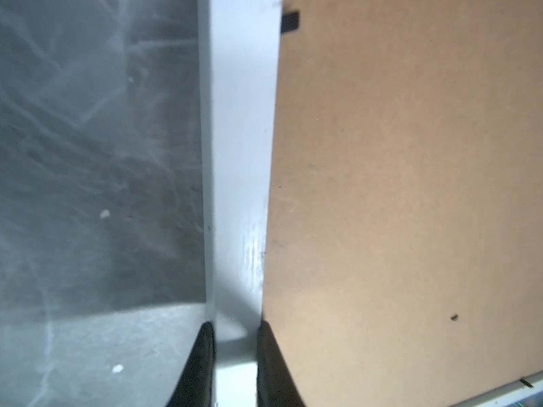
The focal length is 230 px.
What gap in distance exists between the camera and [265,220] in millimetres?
77

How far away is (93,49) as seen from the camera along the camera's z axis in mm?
63

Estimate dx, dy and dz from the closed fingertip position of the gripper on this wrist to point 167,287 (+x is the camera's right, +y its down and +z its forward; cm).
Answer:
(-3.2, -1.7, 0.3)

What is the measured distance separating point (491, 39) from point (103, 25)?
0.148m

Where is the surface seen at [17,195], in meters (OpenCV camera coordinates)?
(-0.086, -0.003, 0.064)

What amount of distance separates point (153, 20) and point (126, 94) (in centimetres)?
2.3

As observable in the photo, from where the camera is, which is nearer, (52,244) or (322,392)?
(52,244)

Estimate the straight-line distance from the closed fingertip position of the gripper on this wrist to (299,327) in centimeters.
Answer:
4.9

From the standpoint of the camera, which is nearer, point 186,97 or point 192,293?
point 186,97

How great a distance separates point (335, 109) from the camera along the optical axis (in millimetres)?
92

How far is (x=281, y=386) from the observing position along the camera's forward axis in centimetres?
6.2

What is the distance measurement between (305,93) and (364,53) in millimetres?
25

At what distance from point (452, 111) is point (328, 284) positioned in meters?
0.093

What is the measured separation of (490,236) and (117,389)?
220mm

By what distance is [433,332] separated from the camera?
16.7 cm

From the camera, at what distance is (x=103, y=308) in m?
0.087

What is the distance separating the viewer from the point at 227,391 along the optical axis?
0.059 meters

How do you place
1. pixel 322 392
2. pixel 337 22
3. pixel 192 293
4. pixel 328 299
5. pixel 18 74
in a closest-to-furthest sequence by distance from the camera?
1. pixel 18 74
2. pixel 337 22
3. pixel 192 293
4. pixel 328 299
5. pixel 322 392

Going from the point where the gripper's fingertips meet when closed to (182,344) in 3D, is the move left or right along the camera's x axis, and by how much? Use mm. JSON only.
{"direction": "left", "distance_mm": 30}

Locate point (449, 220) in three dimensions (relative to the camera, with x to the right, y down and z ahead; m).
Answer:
(0.093, 0.009, 0.136)

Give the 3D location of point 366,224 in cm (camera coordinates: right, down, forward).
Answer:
(4.4, 0.9, 11.7)

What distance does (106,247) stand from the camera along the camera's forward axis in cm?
8.0

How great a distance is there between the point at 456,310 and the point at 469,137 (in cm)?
10.8

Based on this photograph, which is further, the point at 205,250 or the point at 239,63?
the point at 205,250

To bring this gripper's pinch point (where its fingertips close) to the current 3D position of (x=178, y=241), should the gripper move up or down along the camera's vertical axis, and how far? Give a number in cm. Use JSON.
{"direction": "up", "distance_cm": 3.6}

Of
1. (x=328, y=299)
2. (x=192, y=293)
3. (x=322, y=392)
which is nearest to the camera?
(x=192, y=293)

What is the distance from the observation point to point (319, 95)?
0.088 m
